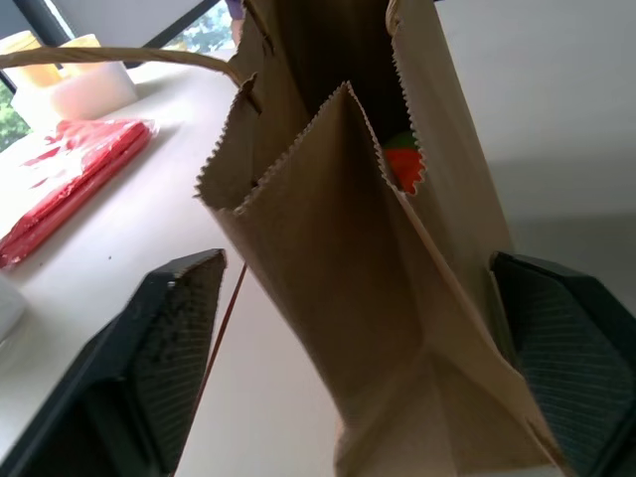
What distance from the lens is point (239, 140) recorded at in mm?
86

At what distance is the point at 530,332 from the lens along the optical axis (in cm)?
8.2

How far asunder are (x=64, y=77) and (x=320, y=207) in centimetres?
59.2

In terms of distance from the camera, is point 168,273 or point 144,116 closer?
point 168,273

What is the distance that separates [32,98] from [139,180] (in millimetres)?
261

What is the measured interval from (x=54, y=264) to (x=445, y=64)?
1.159 feet

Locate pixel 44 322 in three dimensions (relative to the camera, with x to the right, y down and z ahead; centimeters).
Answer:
(-20.3, 6.4, 28.7)

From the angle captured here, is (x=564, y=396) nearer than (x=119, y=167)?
Yes

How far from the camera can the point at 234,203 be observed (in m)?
0.074

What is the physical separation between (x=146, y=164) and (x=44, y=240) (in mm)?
122

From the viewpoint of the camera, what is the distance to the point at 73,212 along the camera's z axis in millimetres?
376

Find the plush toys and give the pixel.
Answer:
(401, 167)

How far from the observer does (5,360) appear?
0.888 feet

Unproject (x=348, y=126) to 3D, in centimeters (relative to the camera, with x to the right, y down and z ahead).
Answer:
(0.7, -2.6, 9.3)

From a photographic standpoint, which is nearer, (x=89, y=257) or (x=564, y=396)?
(x=564, y=396)

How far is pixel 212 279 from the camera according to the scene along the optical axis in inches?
3.56

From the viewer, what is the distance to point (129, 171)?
412 millimetres

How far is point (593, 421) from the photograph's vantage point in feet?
0.214

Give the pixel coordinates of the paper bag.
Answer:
(338, 297)
